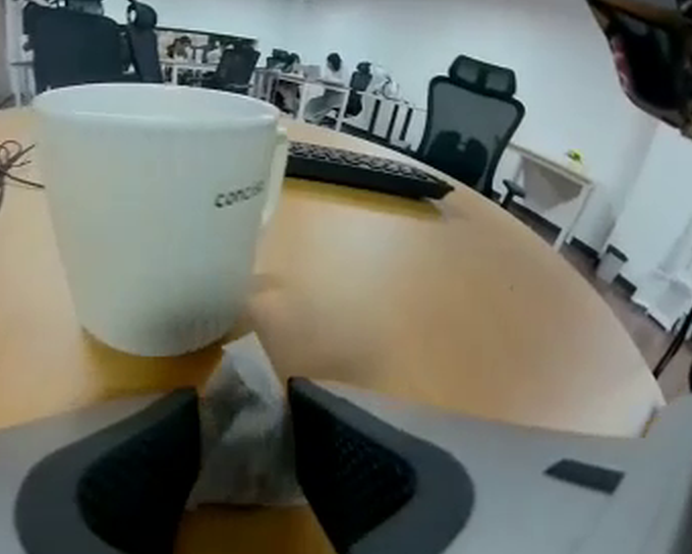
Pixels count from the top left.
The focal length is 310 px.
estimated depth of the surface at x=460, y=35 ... 3.43m
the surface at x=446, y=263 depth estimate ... 0.28m
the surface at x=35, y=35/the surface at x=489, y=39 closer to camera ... The surface at x=35, y=35
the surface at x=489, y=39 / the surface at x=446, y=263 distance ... 4.48m
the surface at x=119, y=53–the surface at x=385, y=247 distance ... 1.42m
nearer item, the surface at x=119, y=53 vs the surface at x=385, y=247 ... The surface at x=385, y=247
